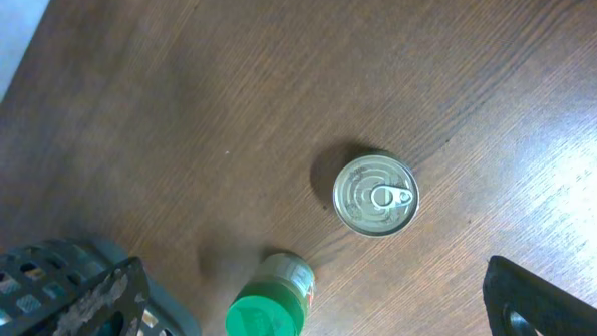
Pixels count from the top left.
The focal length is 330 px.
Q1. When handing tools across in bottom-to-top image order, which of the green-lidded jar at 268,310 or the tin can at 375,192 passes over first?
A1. the green-lidded jar

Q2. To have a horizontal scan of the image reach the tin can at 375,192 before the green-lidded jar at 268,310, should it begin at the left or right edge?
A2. right

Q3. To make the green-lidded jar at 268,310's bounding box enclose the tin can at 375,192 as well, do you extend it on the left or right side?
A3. right

